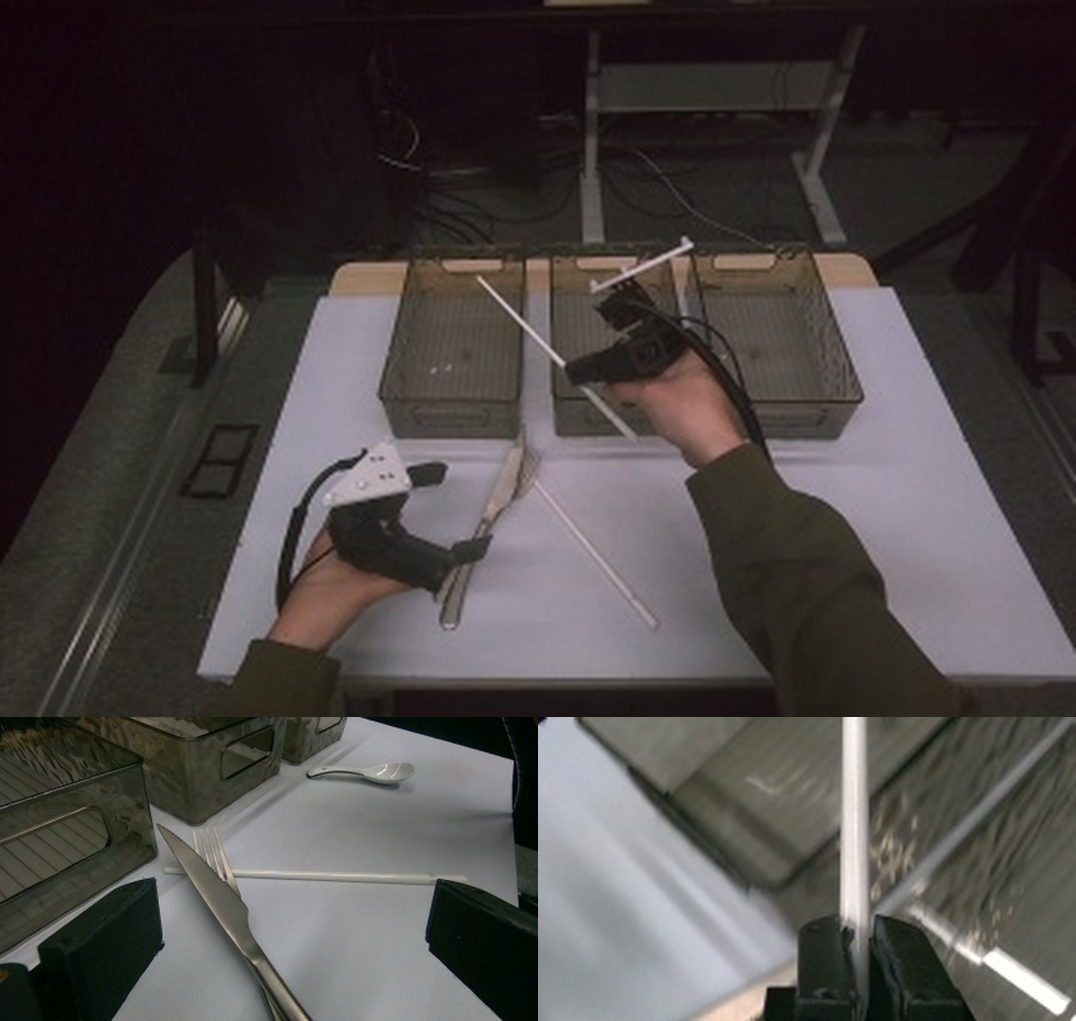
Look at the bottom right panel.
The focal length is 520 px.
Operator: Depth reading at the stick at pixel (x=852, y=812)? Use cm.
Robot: 11.7
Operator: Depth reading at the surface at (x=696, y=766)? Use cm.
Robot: 32.4
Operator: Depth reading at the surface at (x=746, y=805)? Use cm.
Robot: 30.0
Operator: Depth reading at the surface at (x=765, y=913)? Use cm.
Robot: 26.4
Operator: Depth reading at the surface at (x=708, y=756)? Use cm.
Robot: 32.6
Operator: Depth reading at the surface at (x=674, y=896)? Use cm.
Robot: 28.4
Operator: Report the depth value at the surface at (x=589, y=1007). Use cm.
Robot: 26.4
